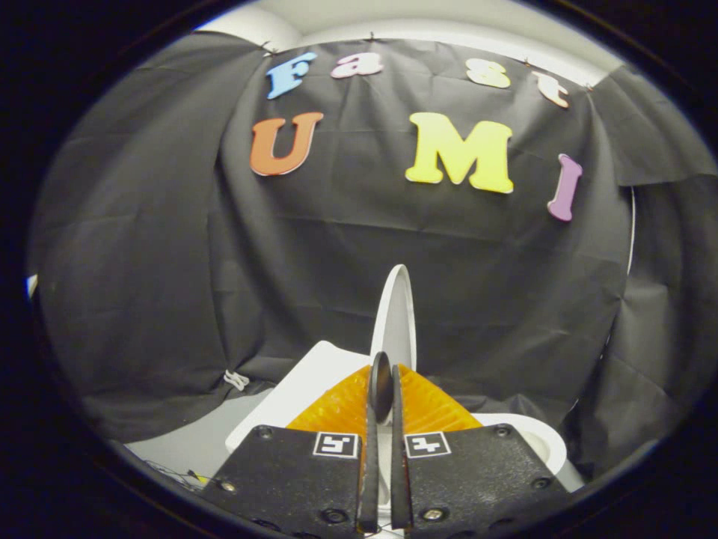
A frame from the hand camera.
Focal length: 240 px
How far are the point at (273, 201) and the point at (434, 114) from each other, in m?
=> 0.721m or so.
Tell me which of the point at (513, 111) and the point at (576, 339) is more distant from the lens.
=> My answer is the point at (576, 339).
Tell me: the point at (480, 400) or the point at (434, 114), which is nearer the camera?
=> Pretty sure it's the point at (434, 114).
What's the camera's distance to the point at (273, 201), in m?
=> Estimated at 0.886m.
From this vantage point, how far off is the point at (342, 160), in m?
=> 0.797m or so.
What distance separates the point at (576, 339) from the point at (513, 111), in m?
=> Just about 1.172m.
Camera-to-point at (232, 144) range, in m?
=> The point at (232, 144) sits about 0.766m away.
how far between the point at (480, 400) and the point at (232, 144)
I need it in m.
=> Roughly 1.822m in a straight line.
